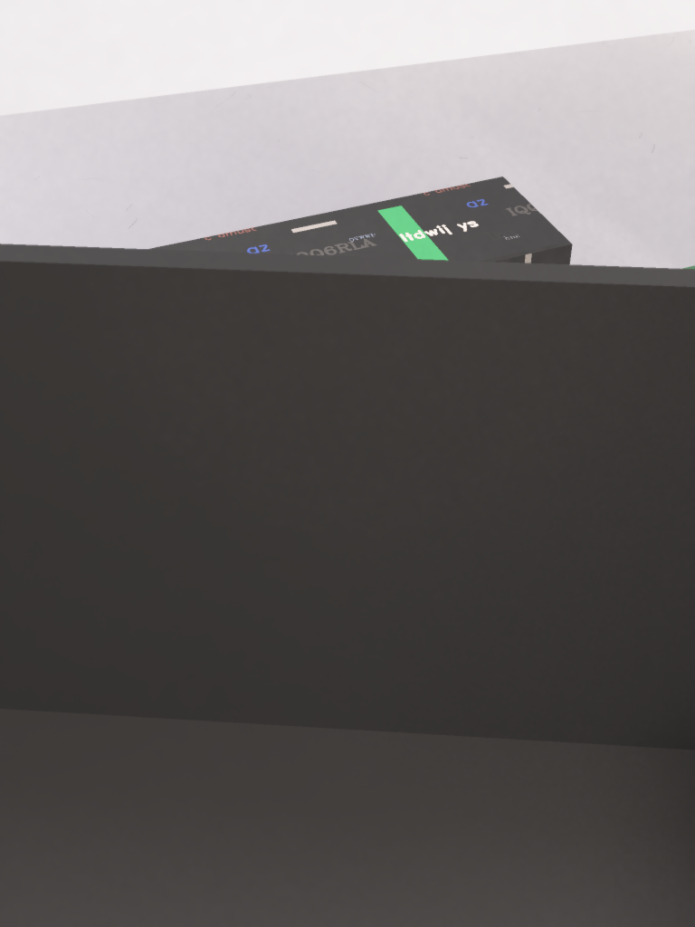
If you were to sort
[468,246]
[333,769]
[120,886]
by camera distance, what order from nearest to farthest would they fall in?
[120,886] < [333,769] < [468,246]

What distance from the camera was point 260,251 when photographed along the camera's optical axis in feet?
1.209

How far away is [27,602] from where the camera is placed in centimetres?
25.9

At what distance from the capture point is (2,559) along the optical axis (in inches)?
9.89

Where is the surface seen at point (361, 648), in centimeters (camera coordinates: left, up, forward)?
(-0.3, -3.8, 26.1)

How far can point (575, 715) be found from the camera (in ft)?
0.884

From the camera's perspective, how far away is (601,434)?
0.219 meters

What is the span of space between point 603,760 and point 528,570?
0.056 metres

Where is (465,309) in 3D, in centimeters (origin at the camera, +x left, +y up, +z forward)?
(-1.9, 2.5, 20.5)

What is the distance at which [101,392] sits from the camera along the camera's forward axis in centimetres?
22.2

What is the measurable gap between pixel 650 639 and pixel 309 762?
7.7cm

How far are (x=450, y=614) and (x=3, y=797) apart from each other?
0.102 meters

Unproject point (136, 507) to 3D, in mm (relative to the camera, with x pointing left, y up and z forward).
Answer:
(40, -8, 239)

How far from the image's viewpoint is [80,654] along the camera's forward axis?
26.9 centimetres

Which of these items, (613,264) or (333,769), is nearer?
(333,769)

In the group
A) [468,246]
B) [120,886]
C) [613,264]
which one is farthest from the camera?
[613,264]

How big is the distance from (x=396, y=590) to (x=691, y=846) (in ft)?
0.262

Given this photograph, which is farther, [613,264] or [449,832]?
[613,264]

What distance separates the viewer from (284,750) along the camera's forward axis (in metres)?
0.274

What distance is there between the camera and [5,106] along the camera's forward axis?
81.90 inches
